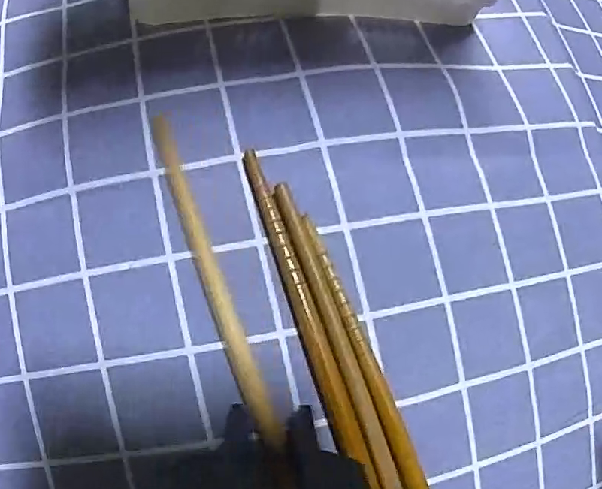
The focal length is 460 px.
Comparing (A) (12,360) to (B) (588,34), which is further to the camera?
(B) (588,34)

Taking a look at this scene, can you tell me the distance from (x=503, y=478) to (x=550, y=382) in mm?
34

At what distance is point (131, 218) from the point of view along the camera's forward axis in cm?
12.6

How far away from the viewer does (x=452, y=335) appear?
0.13 meters

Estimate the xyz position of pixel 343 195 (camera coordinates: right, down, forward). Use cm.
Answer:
(1.2, -1.4, 13.5)

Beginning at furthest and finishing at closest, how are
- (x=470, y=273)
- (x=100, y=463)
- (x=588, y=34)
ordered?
(x=588, y=34) → (x=470, y=273) → (x=100, y=463)

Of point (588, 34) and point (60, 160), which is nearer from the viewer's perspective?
point (60, 160)

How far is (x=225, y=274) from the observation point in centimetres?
12.5

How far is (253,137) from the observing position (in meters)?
0.14

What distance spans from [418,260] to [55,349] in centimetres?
10.8

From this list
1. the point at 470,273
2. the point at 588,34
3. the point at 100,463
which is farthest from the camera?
the point at 588,34

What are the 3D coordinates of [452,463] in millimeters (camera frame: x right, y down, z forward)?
(46, 63, 121)

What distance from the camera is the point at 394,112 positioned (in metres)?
0.14

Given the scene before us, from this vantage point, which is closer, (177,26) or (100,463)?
(100,463)

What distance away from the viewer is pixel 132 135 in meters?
0.13

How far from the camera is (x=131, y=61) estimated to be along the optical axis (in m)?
0.14

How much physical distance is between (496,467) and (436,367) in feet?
0.13

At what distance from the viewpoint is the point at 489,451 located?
123 millimetres

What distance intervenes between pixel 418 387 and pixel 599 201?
0.330ft

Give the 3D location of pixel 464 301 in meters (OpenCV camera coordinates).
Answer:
(0.049, 0.016, 0.132)

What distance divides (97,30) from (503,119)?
5.67 inches

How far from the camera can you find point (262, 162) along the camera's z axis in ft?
0.44

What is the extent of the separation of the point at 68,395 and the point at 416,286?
4.11 inches
